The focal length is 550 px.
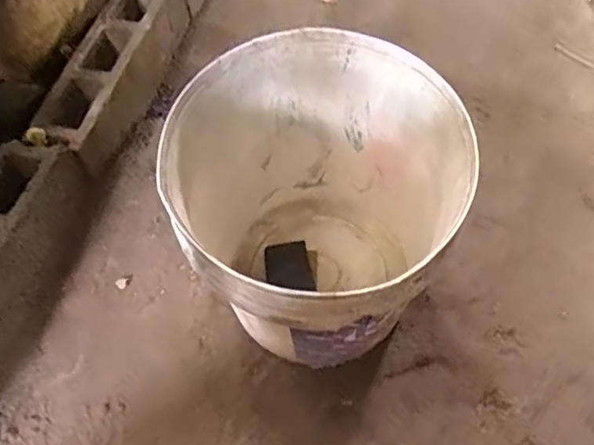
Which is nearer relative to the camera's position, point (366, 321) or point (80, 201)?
point (366, 321)

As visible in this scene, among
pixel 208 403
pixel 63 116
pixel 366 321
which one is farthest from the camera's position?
pixel 63 116

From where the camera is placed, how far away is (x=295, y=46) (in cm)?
59.7

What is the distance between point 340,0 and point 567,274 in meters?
0.675

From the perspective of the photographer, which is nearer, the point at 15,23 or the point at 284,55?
the point at 284,55

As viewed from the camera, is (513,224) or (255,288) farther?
(513,224)

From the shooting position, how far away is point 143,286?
78.6 centimetres

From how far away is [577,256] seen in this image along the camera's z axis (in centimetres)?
78.4

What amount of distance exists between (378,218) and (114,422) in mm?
444

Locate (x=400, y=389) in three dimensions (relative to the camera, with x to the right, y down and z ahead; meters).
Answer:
(0.135, 0.217, 0.714)

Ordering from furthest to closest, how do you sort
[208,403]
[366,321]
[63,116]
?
[63,116] > [208,403] > [366,321]

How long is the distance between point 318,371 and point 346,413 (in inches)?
2.50

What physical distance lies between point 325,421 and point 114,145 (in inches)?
20.54

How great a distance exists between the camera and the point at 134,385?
0.719m

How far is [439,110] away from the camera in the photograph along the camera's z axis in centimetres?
56.2

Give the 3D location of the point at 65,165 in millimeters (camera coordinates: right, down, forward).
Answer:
(-322, -79, 771)

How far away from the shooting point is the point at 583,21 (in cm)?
103.8

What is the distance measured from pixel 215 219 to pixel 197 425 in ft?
0.851

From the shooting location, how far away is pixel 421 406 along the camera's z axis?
0.701 m

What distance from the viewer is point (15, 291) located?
71.0cm

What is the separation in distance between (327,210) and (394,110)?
9.44 inches

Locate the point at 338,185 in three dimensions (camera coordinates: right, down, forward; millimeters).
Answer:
(61, -54, 803)

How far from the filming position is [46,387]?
702 millimetres
